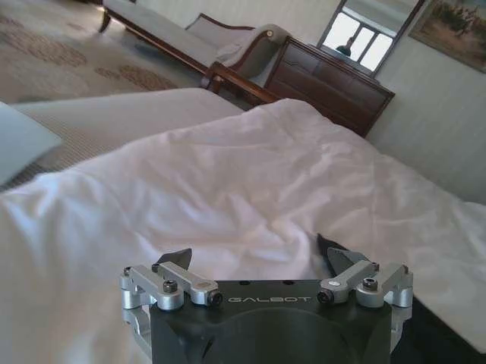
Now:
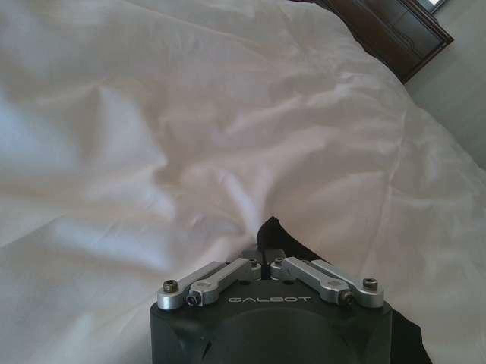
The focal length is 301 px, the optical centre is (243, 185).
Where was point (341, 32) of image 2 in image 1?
[311, 113]
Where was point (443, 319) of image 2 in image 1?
[424, 283]
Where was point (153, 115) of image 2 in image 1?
[248, 201]
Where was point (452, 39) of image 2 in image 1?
[393, 94]
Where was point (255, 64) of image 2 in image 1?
[275, 159]
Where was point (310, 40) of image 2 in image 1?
[294, 127]
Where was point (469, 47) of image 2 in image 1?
[410, 96]
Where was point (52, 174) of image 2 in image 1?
[229, 234]
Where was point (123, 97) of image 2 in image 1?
[234, 195]
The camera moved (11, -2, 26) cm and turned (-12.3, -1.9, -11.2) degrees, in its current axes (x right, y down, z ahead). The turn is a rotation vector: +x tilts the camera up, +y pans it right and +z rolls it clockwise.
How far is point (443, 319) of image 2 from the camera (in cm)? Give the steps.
In image 1: (424, 283)
Lens distortion: small
With the camera's turn undone = (424, 283) rotated by (12.3, 1.9, 11.2) degrees = (411, 249)
Parallax in y = 249 − 319 = -70 px
Pixels from centre = 249 − 185 = 64 px
Depth = (focal length × move down − pixels from centre × move ahead) ÷ parallax = (301 × (-2) − 64 × 26) ÷ (-70) = (-602 − 1664) ÷ (-70) = -2266 ÷ (-70) = 32.4 cm
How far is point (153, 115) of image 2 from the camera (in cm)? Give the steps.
In image 1: (248, 201)
Lens distortion: small
With the camera's turn undone = (248, 201) rotated by (12.3, 1.9, 11.2) degrees = (261, 138)
Parallax in x = 261 − 153 = 108 px
Pixels from centre = 261 − 243 = 18 px
Depth = (focal length × move right − pixels from centre × move ahead) ÷ parallax = (301 × 11 − 18 × 26) ÷ 108 = (3311 − 468) ÷ 108 = 2843 ÷ 108 = 26.3 cm
